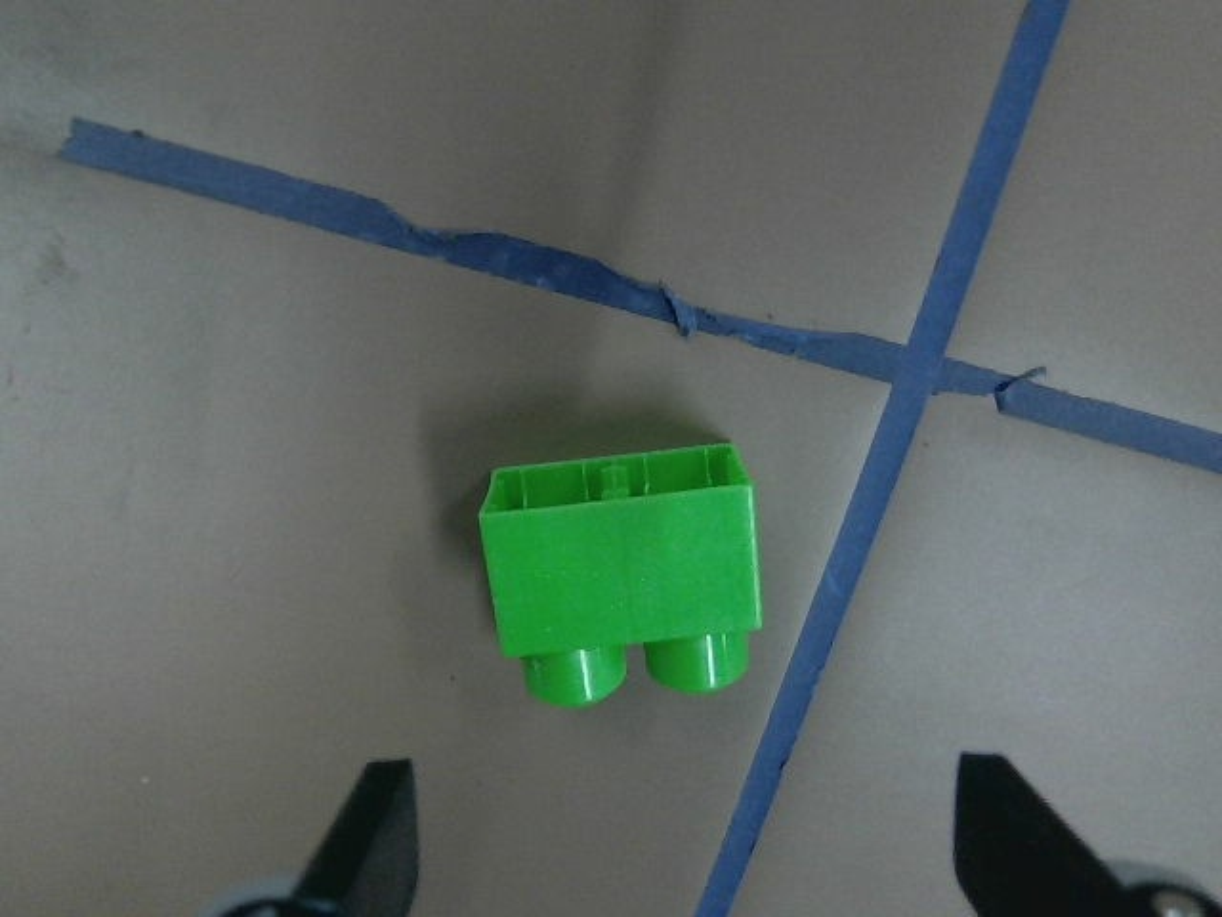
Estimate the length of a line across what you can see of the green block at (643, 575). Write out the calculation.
Real size ≈ 6.0 cm
Edges: (493, 592), (757, 563)
Apparent size = √((757 − 493)² + (592 − 563)²) = 266 px
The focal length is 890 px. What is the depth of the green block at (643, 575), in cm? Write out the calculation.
Depth = focal length × real size ÷ apparent size = 890 × 6.0 ÷ 266 = 20.1 cm
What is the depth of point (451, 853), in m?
0.265
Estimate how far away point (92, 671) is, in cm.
24.5
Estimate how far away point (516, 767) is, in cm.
25.6
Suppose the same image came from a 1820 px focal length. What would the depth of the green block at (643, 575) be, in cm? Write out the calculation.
Depth = focal length × real size ÷ apparent size = 1820 × 6.0 ÷ 266 = 41.1 cm
